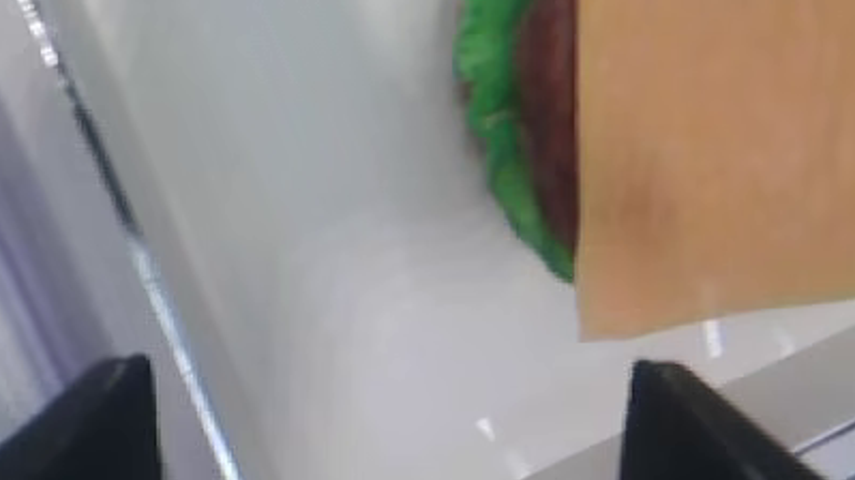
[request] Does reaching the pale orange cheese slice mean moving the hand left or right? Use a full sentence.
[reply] To center on the pale orange cheese slice, the arm must translate right.
